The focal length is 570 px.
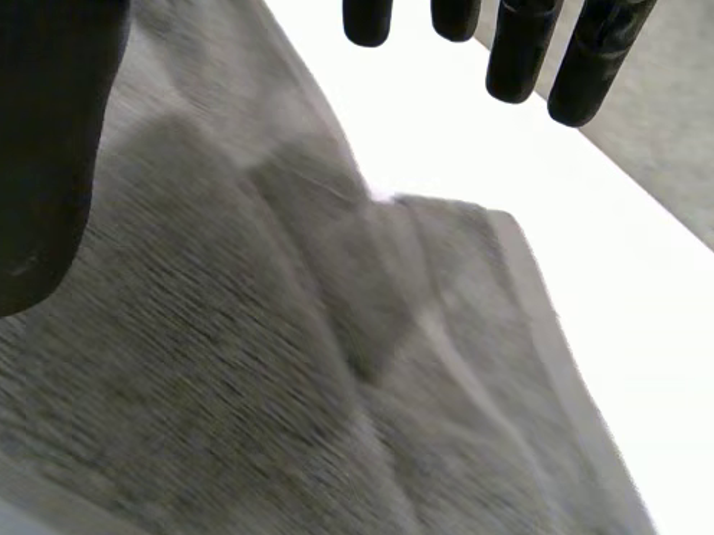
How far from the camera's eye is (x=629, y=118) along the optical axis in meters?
0.59

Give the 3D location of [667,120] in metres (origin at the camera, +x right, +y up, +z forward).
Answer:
(0.314, 0.150, 0.572)

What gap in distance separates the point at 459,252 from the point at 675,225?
41.8cm

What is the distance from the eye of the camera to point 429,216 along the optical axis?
0.27m

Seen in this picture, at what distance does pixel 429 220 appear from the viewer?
267 millimetres

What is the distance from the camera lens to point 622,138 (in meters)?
0.60

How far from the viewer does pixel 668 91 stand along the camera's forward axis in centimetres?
56.0

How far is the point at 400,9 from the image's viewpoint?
0.53 m

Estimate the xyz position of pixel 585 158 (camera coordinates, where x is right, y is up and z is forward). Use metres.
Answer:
(0.225, 0.108, 0.560)

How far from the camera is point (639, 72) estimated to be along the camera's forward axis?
564 mm

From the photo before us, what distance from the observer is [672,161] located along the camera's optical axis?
587 millimetres

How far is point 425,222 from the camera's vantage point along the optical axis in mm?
264

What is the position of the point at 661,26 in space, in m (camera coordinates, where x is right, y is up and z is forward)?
(0.293, 0.232, 0.539)
